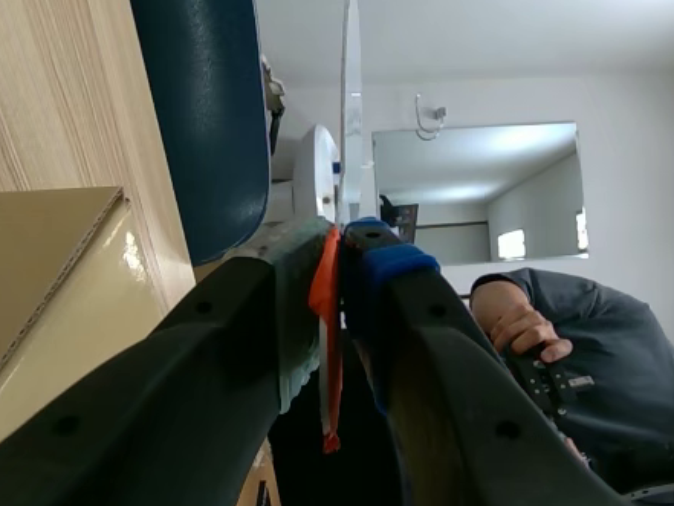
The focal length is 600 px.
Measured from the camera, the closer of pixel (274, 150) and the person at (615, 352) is the person at (615, 352).
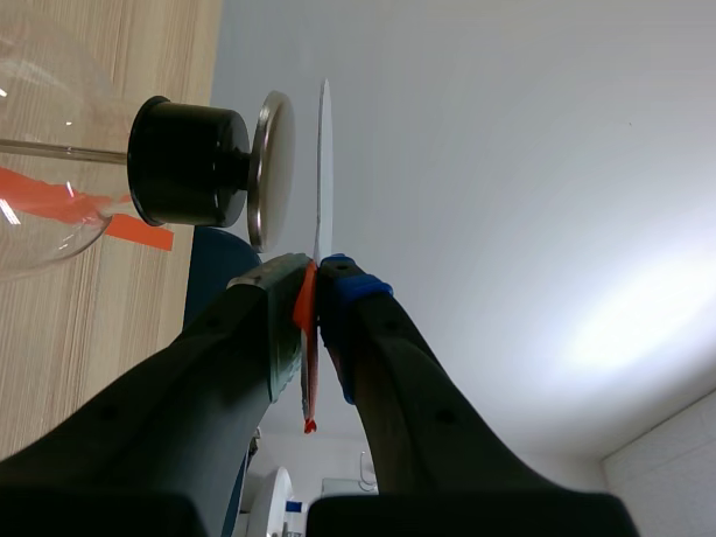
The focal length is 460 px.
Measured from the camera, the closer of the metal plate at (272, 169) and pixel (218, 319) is pixel (218, 319).
